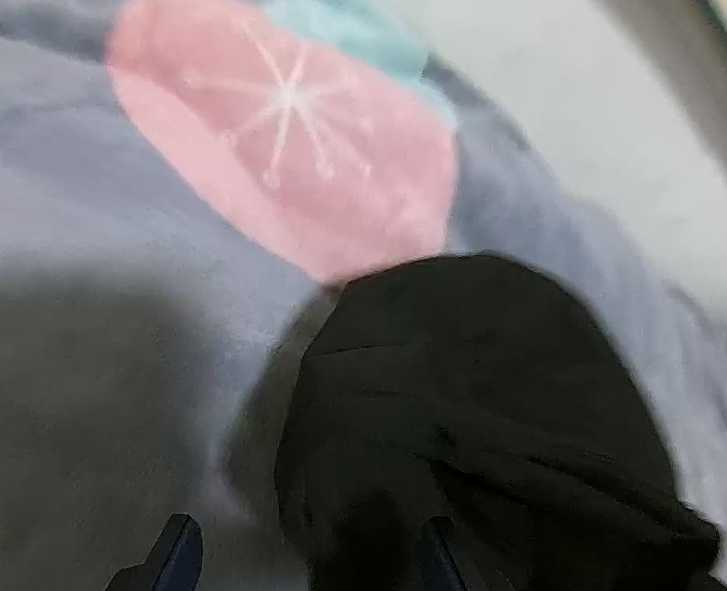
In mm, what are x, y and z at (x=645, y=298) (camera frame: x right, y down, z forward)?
(255, -10, 383)

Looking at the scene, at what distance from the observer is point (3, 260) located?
0.122 meters

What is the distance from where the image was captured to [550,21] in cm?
31.3

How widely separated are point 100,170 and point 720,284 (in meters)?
0.695

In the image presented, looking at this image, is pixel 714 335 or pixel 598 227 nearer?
pixel 598 227

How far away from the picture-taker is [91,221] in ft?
0.483

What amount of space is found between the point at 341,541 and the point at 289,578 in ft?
0.103

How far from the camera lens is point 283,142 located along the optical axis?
0.698 ft

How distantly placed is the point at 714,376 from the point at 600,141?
300 mm

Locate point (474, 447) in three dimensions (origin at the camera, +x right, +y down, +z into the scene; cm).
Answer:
(3.2, 4.2, 13.0)

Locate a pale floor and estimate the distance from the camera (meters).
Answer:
(596, 72), 0.344 meters

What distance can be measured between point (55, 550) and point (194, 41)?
8.89 inches

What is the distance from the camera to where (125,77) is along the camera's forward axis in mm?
183

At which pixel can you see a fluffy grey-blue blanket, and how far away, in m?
(31,366), 0.115 m

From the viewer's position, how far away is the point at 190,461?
134 mm

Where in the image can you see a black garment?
(480, 428)

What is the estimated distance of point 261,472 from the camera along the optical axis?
0.146 meters

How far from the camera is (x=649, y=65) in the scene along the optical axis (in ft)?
1.069

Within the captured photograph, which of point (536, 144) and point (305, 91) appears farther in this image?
point (536, 144)

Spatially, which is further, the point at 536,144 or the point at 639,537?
the point at 536,144
